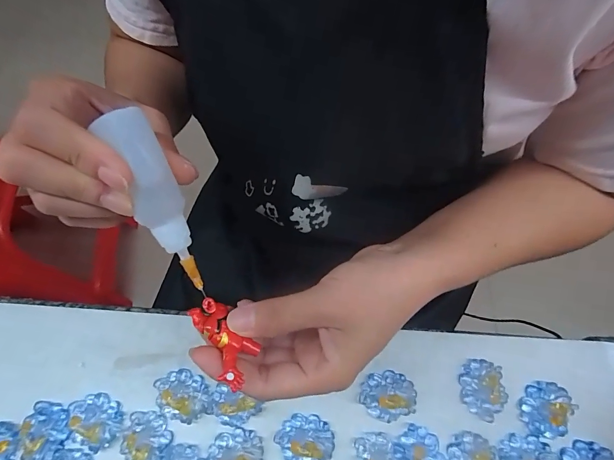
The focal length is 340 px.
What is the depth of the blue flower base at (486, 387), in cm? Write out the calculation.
Endpoints: (484, 359), (484, 421)
Real size: about 4.3 cm
Apparent size = 421 - 359 = 62 px
Distance from the camera = focal length * real size / apparent size = 340 * 4.3 / 62 = 23.6 cm
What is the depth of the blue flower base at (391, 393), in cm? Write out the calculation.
Endpoints: (358, 396), (416, 396)
Real size: about 4.1 cm
Apparent size = 416 - 358 = 58 px
Distance from the camera = focal length * real size / apparent size = 340 * 4.1 / 58 = 24.0 cm
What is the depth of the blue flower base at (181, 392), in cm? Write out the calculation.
Endpoints: (183, 368), (183, 423)
Real size: about 3.8 cm
Apparent size = 423 - 368 = 55 px
Distance from the camera = focal length * real size / apparent size = 340 * 3.8 / 55 = 23.5 cm
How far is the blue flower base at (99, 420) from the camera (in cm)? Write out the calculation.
Endpoints: (96, 393), (96, 454)
Real size: about 4.1 cm
Apparent size = 454 - 393 = 61 px
Distance from the camera = focal length * real size / apparent size = 340 * 4.1 / 61 = 22.9 cm
